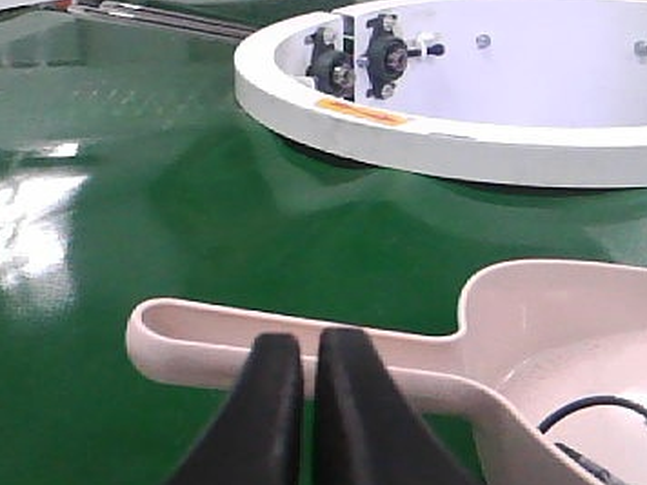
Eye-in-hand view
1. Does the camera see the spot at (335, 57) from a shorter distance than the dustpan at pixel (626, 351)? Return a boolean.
False
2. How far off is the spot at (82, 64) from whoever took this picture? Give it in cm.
98.5 centimetres
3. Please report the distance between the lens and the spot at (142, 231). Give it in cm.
58.6 centimetres
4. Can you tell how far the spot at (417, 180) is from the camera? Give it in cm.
65.9 centimetres
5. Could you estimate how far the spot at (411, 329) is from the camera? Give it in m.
0.477 metres
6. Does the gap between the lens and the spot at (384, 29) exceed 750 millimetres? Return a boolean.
True
